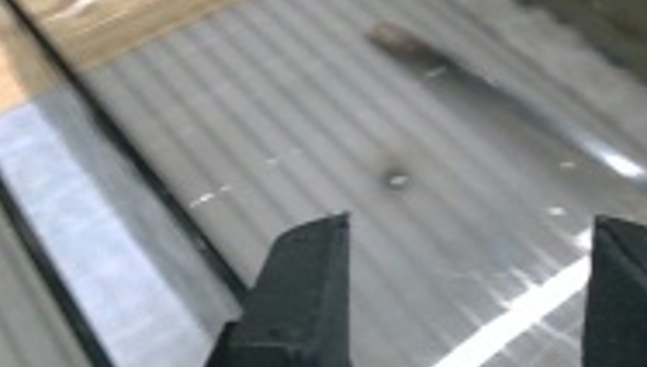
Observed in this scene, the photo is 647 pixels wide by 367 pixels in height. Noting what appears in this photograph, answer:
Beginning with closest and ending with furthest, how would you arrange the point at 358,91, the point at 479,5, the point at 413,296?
the point at 413,296
the point at 358,91
the point at 479,5

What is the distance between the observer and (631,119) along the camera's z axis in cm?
25.1

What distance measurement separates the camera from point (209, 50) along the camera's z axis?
0.289 meters

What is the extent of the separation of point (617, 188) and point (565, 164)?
0.019 m

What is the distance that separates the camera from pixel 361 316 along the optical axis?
21.3 centimetres

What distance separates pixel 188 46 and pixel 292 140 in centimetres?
6.3

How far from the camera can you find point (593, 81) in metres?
0.263

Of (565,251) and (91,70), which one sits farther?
(91,70)

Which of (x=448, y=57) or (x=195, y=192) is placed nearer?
(x=195, y=192)

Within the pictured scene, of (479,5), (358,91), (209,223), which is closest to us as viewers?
(209,223)

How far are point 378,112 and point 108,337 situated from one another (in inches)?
4.52

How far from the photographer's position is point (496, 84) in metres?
0.267

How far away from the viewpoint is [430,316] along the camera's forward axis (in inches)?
8.32

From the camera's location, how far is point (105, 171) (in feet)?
0.833

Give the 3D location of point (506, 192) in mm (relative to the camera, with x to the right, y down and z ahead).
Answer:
(59, 3, 237)

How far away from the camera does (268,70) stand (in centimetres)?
28.0

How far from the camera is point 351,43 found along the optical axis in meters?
0.286

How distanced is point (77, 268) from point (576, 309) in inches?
5.77

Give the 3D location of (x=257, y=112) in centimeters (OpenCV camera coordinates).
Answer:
(-2.2, -2.4, 26.7)

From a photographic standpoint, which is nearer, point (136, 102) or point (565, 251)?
point (565, 251)

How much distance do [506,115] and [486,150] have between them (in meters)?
0.018

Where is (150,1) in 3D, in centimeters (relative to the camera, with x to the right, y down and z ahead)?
(-6.4, -6.8, 29.8)

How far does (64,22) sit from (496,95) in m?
0.157
